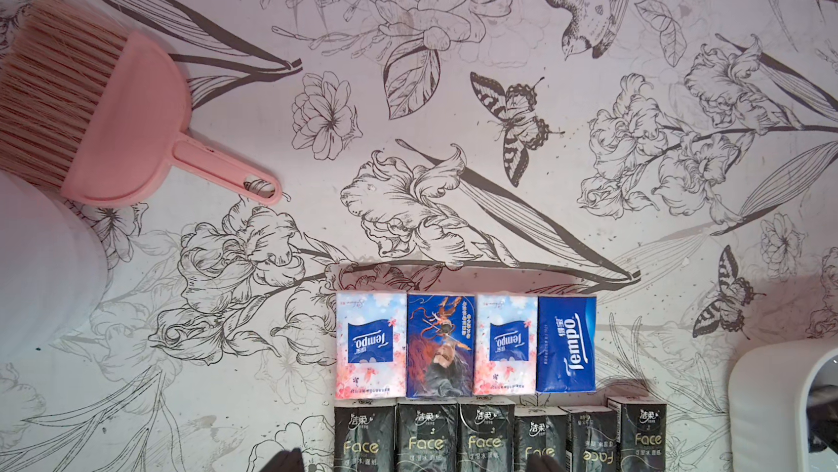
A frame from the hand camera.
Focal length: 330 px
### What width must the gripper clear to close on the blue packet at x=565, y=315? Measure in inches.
1.8 inches, roughly.

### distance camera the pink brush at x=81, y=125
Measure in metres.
Close to 0.234 metres.

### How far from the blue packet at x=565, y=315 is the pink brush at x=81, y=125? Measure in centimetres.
Best guess: 37.7 centimetres.

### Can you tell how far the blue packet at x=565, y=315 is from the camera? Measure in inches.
I'd estimate 10.4 inches.

